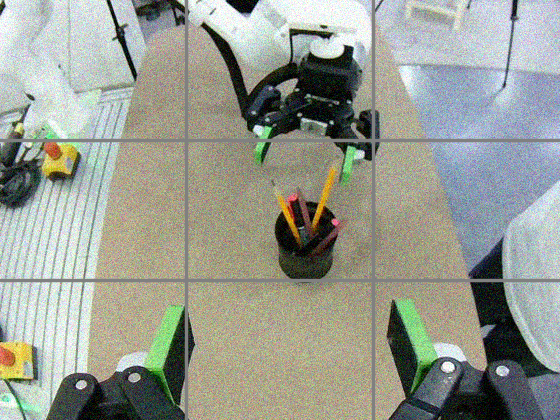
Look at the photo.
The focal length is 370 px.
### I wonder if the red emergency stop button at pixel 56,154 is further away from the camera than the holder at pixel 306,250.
Yes

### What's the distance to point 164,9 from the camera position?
2591 millimeters

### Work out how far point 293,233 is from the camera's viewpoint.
501 millimeters

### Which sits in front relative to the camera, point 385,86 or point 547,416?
Point 385,86

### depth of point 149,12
2565 millimeters

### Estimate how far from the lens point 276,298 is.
534 millimeters

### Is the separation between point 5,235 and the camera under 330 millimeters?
No

